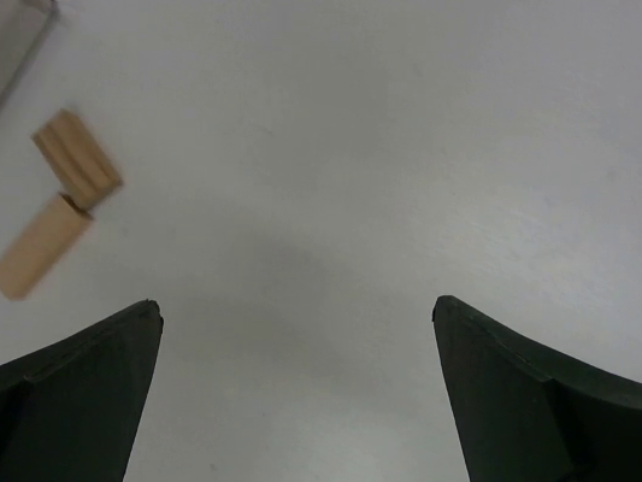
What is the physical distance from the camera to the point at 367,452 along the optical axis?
0.287 metres

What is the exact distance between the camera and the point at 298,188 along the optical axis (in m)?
0.295

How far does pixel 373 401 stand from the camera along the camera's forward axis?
0.287 meters

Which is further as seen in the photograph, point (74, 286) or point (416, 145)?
point (74, 286)

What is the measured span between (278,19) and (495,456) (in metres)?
0.278

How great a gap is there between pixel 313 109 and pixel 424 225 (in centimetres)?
9.9

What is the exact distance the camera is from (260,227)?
0.978 feet

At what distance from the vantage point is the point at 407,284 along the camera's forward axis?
11.26 inches

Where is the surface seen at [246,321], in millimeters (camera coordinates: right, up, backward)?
(-47, -50, -298)

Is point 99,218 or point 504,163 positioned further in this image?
point 99,218

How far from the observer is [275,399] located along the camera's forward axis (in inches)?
11.61

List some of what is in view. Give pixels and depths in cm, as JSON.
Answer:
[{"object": "blocks", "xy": [41, 247], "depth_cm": 30.4}]

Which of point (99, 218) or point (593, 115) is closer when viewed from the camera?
point (593, 115)

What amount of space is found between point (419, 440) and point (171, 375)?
16.0cm

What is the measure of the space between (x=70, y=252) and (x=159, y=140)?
0.317ft

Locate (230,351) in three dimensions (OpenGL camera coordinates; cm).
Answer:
(-5.7, -7.0, -29.9)

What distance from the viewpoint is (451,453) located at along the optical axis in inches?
11.06

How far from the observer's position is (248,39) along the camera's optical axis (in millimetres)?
301
